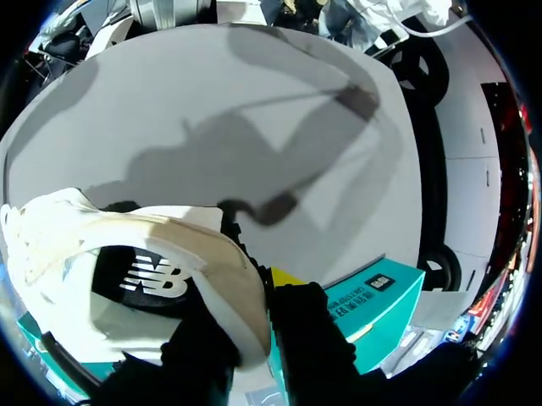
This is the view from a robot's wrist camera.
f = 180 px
Query: Give the range difference of pixel 406,121 relative to pixel 309,148. Measure in cm. Format: JSON
Result: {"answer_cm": 11.5}
Query: Give the range difference of pixel 297,51 relative to pixel 184,157. Measure in cm. Format: JSON
Result: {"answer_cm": 4.5}
Query: Give the range difference of pixel 362,91 relative to pixel 215,161. Measure in cm. Format: JSON
Result: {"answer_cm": 9.1}
Query: Looking at this photo, what's the depth of pixel 243,232? Measure in cm. Format: JSON
Result: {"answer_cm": 27.7}
Query: How long would a straight line from pixel 309,148 to pixel 243,232 be? Measure in cm. Format: JSON
Result: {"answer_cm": 18.5}
Query: Pixel 362,91 from pixel 406,121, distance? Measure in cm. Format: JSON
Result: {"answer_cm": 23.5}
